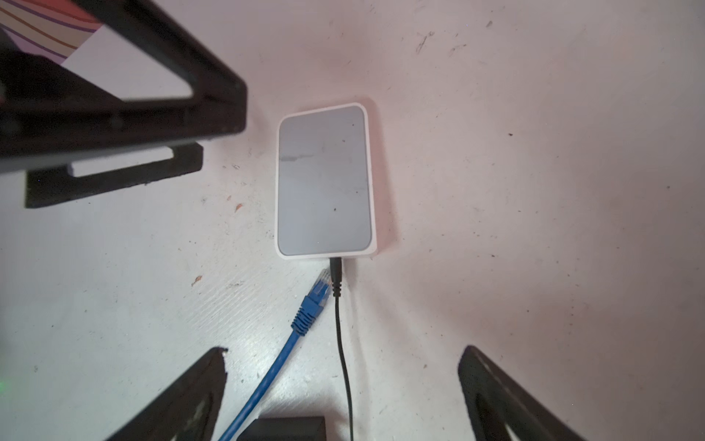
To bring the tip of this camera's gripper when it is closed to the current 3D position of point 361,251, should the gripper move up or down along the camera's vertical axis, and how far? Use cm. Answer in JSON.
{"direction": "up", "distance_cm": 3.1}

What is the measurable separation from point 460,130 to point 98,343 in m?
0.33

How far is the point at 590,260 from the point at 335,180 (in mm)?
165

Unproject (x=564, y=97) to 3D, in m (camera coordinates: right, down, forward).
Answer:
(0.159, -0.081, 0.173)

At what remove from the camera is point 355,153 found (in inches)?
6.85

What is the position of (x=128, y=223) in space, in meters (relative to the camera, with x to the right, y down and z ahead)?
(-0.193, 0.003, 0.227)

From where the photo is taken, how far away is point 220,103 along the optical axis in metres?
0.08

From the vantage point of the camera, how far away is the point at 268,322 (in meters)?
0.18

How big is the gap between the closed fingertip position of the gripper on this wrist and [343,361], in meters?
0.08

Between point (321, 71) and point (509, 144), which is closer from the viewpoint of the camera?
point (509, 144)

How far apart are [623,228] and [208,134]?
0.23m

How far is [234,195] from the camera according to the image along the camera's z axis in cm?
21.0

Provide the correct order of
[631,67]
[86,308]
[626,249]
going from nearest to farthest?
[626,249] < [631,67] < [86,308]

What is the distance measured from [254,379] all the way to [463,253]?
16.7cm

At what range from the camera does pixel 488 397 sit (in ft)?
0.25

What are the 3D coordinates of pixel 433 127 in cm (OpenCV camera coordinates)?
(7.2, -6.6, 18.8)

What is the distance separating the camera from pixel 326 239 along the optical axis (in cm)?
16.6

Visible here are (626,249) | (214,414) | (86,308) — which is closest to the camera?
(214,414)

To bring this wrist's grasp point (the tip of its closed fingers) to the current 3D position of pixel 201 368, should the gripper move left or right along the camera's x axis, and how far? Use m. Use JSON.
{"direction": "left", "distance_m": 0.044}

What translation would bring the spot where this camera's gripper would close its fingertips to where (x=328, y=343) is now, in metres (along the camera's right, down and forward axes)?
(-0.006, 0.029, 0.076)

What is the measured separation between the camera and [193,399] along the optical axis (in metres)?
0.07

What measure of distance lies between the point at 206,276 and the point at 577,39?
32.7cm

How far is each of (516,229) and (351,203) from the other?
10.9 centimetres

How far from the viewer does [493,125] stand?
7.04 inches

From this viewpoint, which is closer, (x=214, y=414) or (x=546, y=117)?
(x=214, y=414)

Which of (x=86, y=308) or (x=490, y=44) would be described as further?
(x=86, y=308)

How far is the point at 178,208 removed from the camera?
21.9 centimetres
